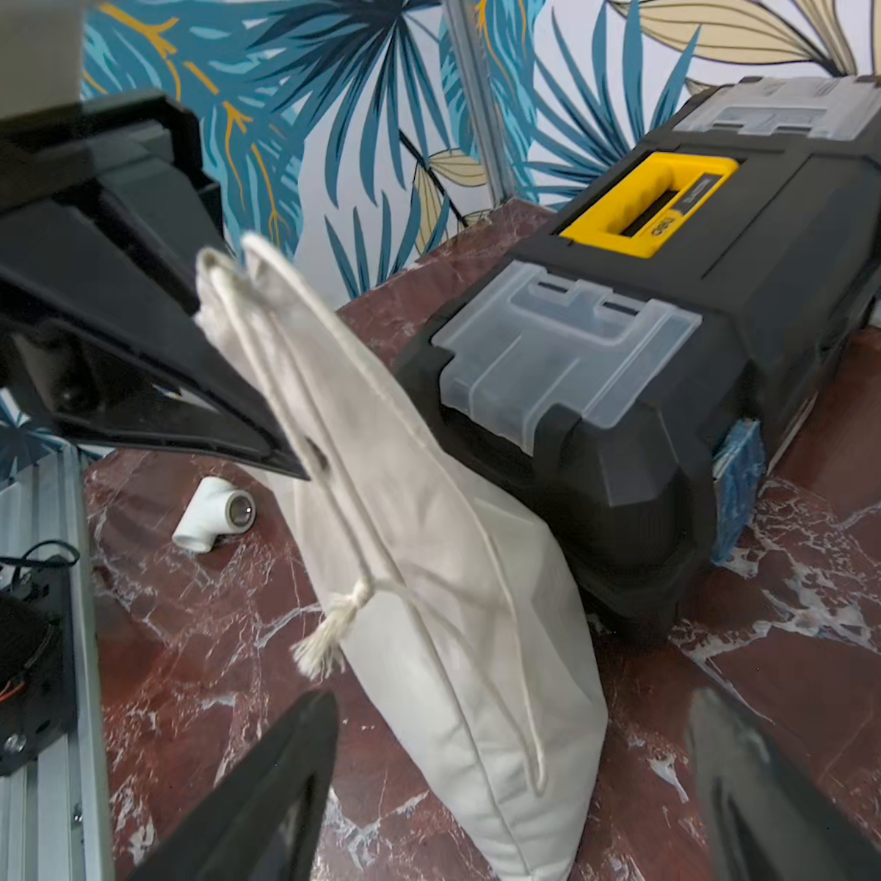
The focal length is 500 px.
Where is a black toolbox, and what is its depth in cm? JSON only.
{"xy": [694, 305], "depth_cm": 25.8}
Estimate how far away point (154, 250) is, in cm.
12.4
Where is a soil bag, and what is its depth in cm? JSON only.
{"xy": [427, 548], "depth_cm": 13.7}
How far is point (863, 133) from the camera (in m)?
0.325
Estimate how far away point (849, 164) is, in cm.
30.7
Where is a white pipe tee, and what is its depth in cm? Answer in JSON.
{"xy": [214, 519], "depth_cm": 46.7}
